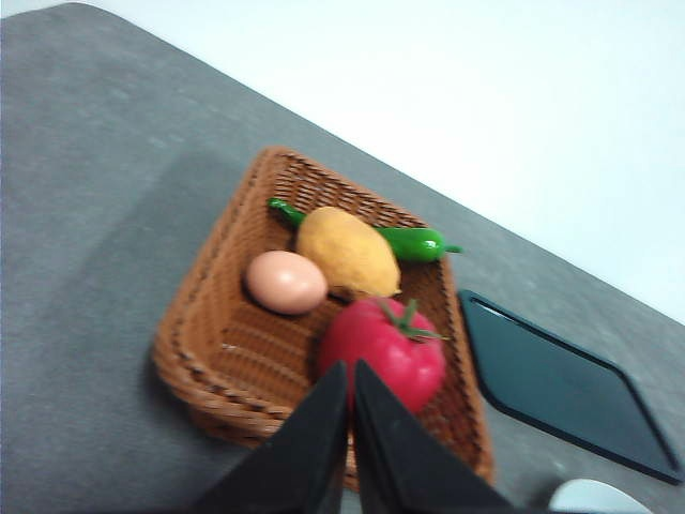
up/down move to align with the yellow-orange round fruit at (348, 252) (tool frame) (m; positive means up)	-0.05
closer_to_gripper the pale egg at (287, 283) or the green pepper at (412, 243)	pale egg
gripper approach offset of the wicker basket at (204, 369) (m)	0.08
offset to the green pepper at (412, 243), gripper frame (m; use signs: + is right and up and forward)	0.05, -0.07, 0.30
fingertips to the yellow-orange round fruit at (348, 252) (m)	0.25
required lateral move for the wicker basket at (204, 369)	left
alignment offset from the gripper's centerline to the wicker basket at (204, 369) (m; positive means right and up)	-0.07, -0.05
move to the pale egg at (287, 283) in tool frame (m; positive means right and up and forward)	-0.04, -0.06, 0.20
